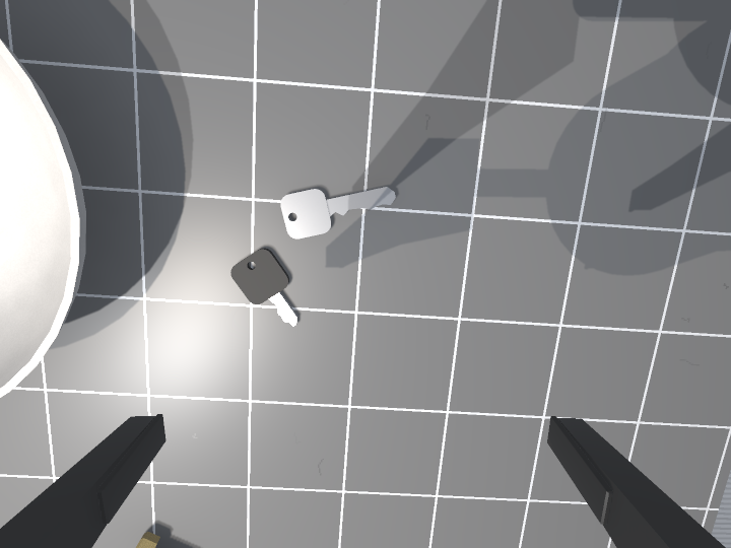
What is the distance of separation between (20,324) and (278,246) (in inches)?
4.65

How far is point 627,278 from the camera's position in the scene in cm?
21.4

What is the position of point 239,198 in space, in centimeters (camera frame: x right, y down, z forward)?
(-5.9, -3.5, 20.1)

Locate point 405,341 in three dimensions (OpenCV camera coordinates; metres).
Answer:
(0.020, 0.034, 0.219)

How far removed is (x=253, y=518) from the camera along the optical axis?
0.788 ft

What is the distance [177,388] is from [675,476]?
275 millimetres

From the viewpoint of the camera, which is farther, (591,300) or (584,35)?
(591,300)

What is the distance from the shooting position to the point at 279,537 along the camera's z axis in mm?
243

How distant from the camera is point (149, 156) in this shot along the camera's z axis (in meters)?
0.20

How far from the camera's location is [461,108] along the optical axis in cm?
19.4

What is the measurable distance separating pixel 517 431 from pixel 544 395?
2.5cm

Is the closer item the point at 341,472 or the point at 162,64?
the point at 162,64

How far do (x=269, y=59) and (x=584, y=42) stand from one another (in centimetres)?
13.8

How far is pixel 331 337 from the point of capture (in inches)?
8.56

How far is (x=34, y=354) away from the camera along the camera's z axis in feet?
0.53

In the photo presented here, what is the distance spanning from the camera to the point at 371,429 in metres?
0.23
